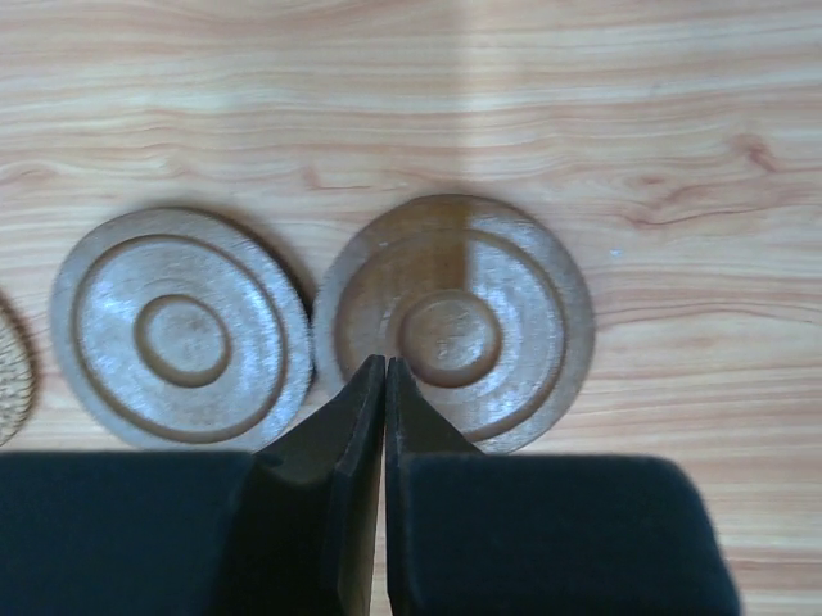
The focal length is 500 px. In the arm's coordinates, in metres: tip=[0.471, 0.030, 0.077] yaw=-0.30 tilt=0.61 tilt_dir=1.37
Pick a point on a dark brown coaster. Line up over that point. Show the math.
Dark brown coaster: pixel (455, 282)
Going straight down, the gripper lands at: (399, 323)
Error right in the image ~ 0.022 m
Error up in the image ~ 0.016 m
Image right, in the arm's axes = (cos(yaw), sin(yaw)) = (cos(-0.30), sin(-0.30)) = (0.955, -0.296)
Image up, in the arm's axes = (-sin(yaw), cos(yaw)) = (0.296, 0.955)
Move = error right * image right + error up * image up = 0.022 * (0.955, -0.296) + 0.016 * (0.296, 0.955) = (0.026, 0.009) m
New position = tip + move = (0.471, 0.030) + (0.026, 0.009) = (0.497, 0.039) m
Length of the move = sqrt(0.026**2 + 0.009**2) = 0.028 m
Lined up before the move (within 0.02 m)? 0.028 >= 0.02, so no
